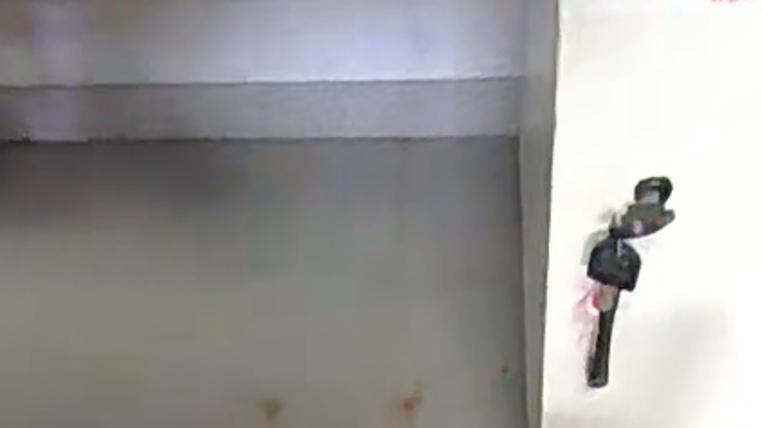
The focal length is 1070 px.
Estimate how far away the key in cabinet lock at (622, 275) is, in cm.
54.4
